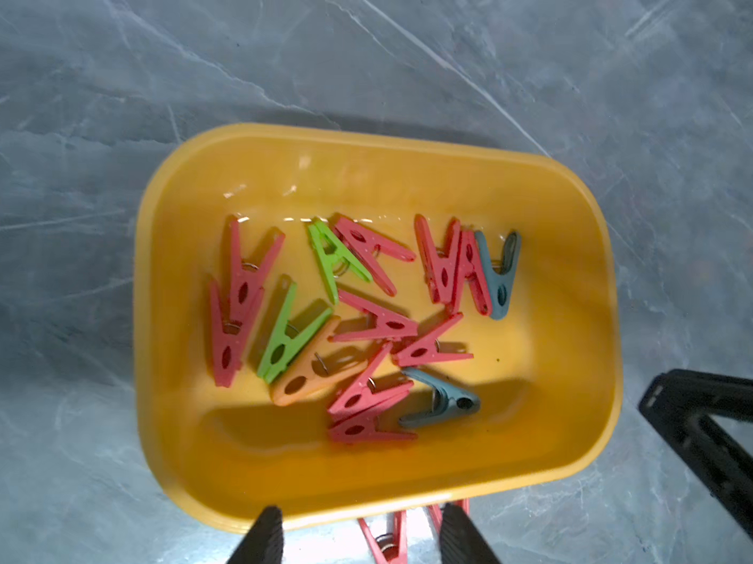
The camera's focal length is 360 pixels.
1. Which way, right or left in the image, would the grey-blue A-shaped plastic clothespin at (454, 402) be shoved if the green peg at (322, 234) were pushed straight into it?
right
2. Dragging a cursor across the photo from the right edge to the left edge, which would it pass first, the green peg at (322, 234) or the grey-blue A-shaped plastic clothespin at (454, 402)?
the grey-blue A-shaped plastic clothespin
3. Rejecting the object shown lower in the frame, which of the grey-blue A-shaped plastic clothespin at (454, 402) or the green peg at (322, 234) would be chosen?
the green peg
